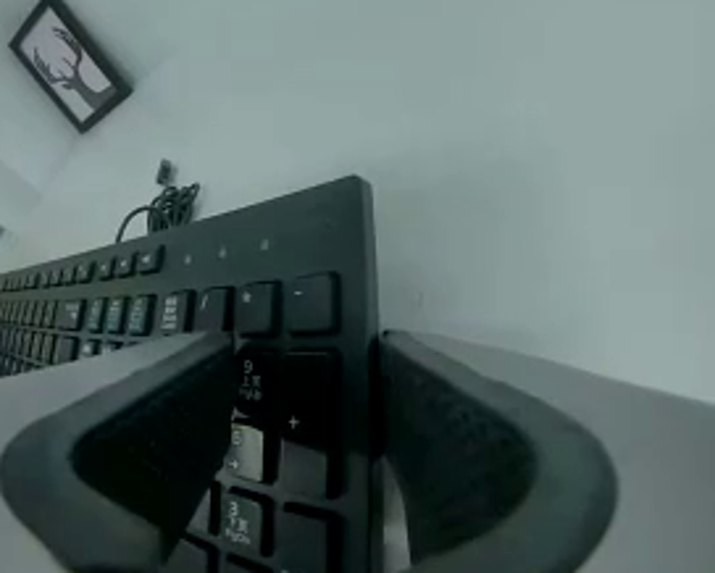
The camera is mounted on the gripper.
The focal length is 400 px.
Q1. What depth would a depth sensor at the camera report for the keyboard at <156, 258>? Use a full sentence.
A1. Measured from the camera, the keyboard at <156, 258> is 140 mm away.

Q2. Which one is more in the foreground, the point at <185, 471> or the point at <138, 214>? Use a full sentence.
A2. In this photo, of the point at <185, 471> and the point at <138, 214>, the one closer to the camera is the point at <185, 471>.

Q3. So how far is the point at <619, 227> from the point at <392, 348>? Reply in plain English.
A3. Straight-line distance, the point at <619, 227> to the point at <392, 348>: 74 mm.

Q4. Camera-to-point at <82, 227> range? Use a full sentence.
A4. From the viewpoint of this photo, the point at <82, 227> is 327 mm away.

